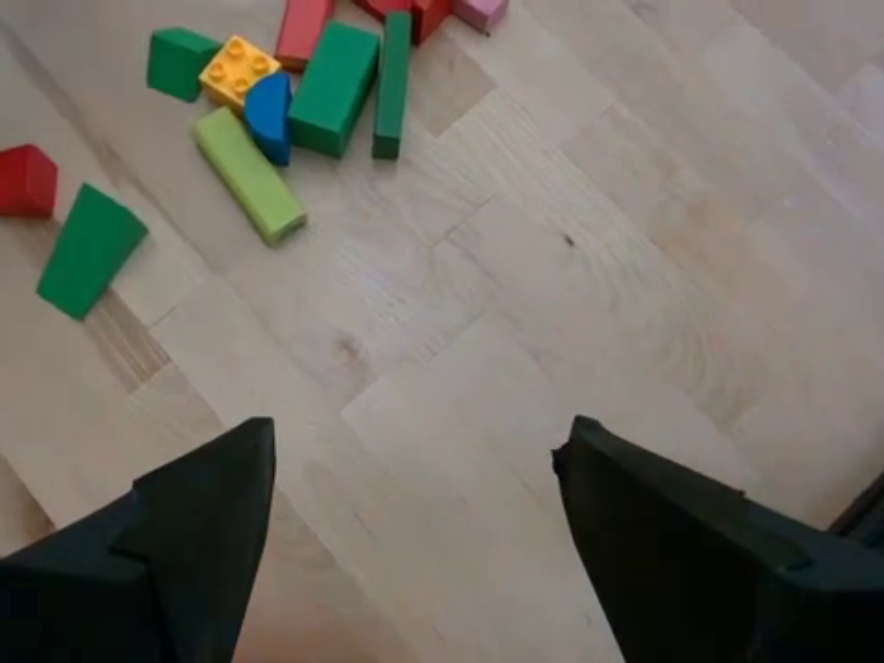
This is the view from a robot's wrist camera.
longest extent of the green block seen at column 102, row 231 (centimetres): 6.3
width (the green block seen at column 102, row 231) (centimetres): 3.4
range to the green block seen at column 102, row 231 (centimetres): 30.4
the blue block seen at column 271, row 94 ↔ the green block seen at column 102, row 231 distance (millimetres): 111
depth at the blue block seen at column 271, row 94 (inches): 12.0
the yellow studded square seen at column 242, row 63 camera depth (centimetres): 31.7
